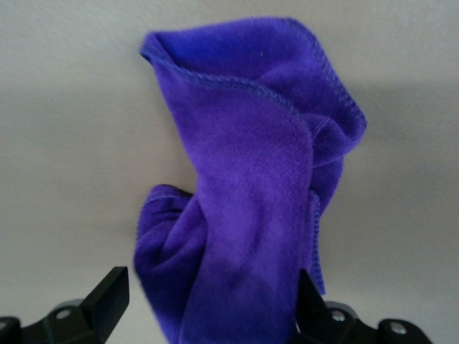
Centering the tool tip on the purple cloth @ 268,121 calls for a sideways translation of 27 millimetres right.
